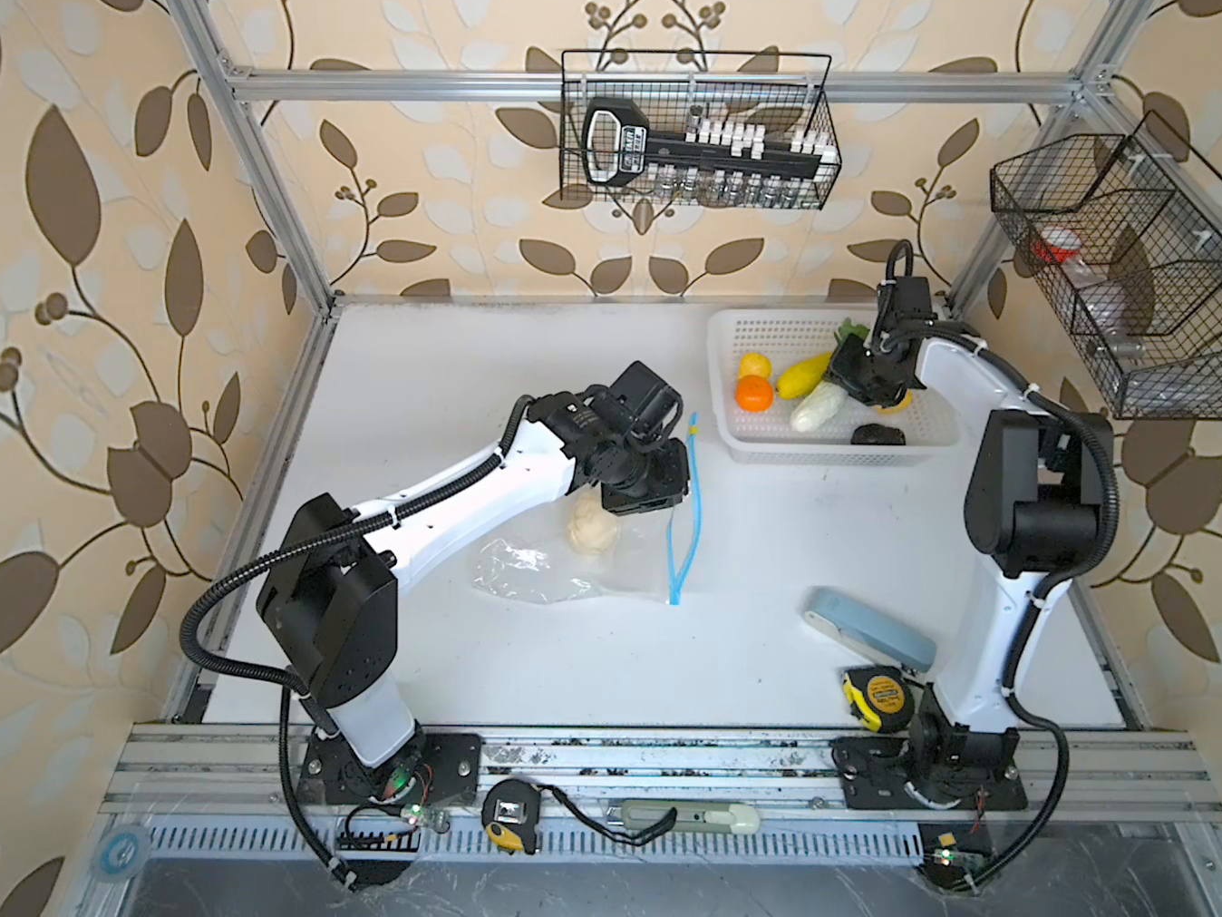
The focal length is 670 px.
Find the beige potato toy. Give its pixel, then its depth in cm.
(593, 530), 88.4 cm
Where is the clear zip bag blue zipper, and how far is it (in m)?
(582, 546), 0.893 m
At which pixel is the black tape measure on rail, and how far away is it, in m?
(509, 808), 0.704 m
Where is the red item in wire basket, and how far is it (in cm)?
(1052, 245), 82.3 cm
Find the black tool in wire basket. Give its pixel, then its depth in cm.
(619, 147), 85.9 cm
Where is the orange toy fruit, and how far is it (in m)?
(752, 393), 1.050 m
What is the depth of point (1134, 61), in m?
0.876
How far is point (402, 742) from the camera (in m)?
0.644
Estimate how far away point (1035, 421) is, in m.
0.579
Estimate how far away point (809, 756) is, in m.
0.771
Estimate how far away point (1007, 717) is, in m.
0.631
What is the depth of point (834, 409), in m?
0.969
